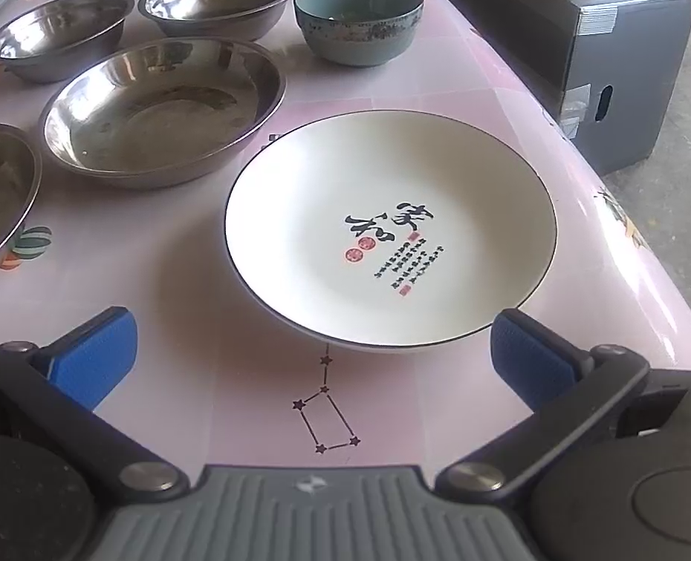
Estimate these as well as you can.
Question: the depth at the white plate @ [390, 225]? Use centimeters.
Answer: The camera is 33.5 cm from the white plate @ [390, 225].

Question: Can you tell how far point [241, 50] is from the camera? Use centimeters.
Answer: Maybe 42.8 cm.

Question: How far away from the viewer does point [230, 238] sit? Use centimeters.
Answer: 29.6 cm.

Question: Can the camera see the grey box right now?
Answer: Yes.

